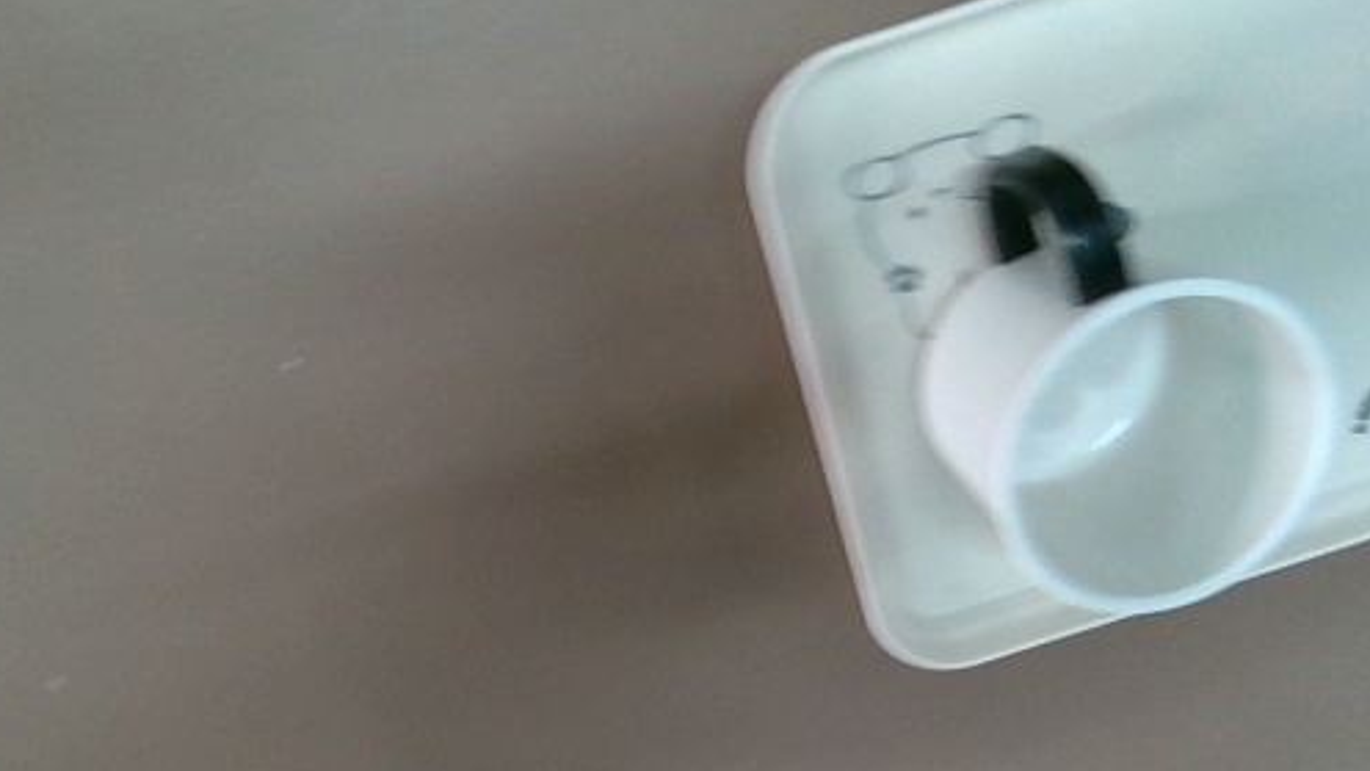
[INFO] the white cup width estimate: 4.7 inches
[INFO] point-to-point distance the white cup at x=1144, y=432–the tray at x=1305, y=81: 4.7 inches
